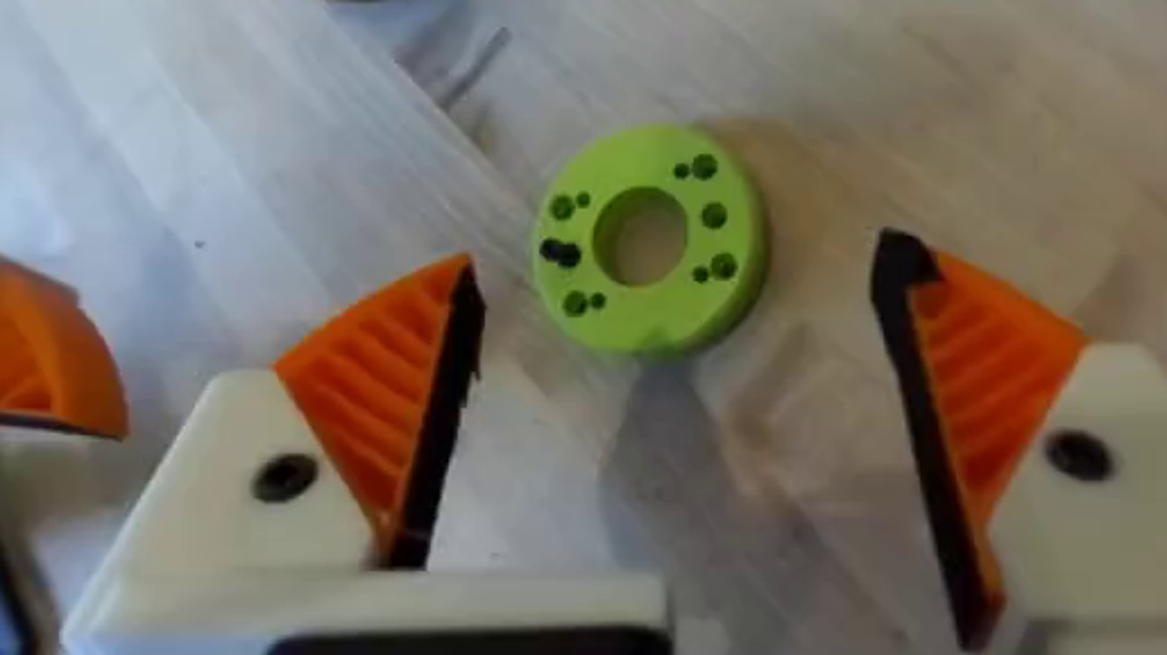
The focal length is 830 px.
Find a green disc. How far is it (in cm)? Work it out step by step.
Pixel: (656, 162)
Edges: (533, 239), (764, 239)
Size in pixels = 764 - 533 = 231 px
Physical size ~ 9.1 cm
Depth = focal length * physical size / size in pixels = 830 * 9.1 / 231 = 32.7 cm
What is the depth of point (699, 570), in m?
0.298
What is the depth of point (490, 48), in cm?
38.6
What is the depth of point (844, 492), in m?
0.294
